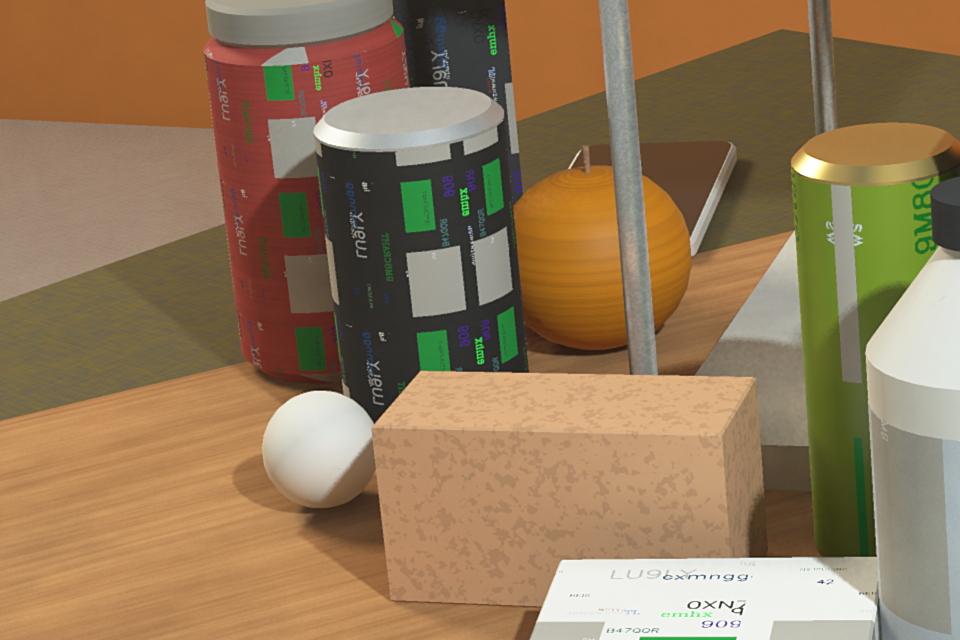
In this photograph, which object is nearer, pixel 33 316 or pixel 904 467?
pixel 904 467

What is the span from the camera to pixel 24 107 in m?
4.724

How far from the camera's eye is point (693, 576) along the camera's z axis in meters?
0.906

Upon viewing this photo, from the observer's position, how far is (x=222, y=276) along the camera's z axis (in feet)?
4.296

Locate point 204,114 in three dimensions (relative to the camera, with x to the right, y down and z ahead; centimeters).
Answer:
(-40.7, -30.4, 457.9)

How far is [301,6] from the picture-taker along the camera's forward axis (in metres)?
1.122

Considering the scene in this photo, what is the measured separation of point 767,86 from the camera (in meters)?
1.511

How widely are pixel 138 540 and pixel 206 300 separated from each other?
0.251m

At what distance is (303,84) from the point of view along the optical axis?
112.6 centimetres

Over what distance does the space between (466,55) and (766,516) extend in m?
0.264

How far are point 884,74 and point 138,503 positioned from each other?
1.869 feet

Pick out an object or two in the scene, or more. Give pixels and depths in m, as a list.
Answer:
- ball [319,449]: 1.032 m

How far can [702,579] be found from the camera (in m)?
0.904

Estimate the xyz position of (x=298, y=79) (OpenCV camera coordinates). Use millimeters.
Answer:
(-66, -87, 1126)

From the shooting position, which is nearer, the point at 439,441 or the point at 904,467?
the point at 904,467

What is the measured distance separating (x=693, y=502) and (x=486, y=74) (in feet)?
1.015

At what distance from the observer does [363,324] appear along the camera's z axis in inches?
41.93

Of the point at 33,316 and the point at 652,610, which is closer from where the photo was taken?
the point at 652,610
